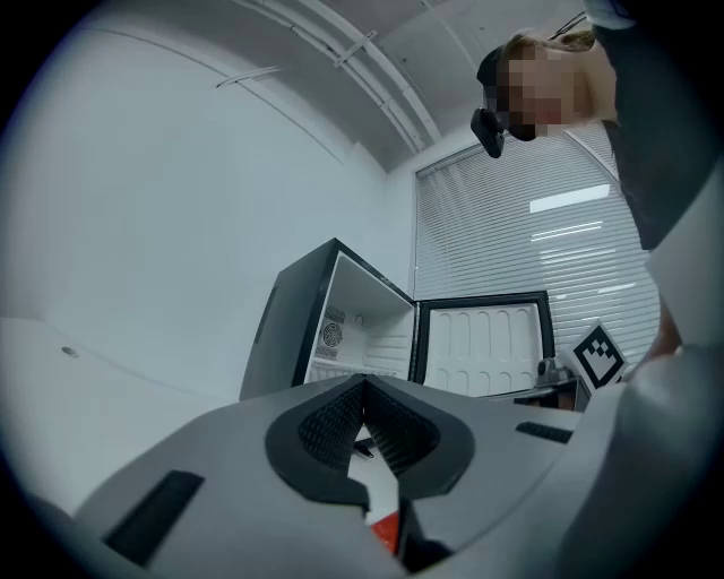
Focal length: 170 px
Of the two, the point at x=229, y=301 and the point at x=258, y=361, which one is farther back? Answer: point at x=229, y=301
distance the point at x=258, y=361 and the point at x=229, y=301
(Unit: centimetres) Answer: 23.0
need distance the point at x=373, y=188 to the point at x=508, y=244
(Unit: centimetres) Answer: 101.8
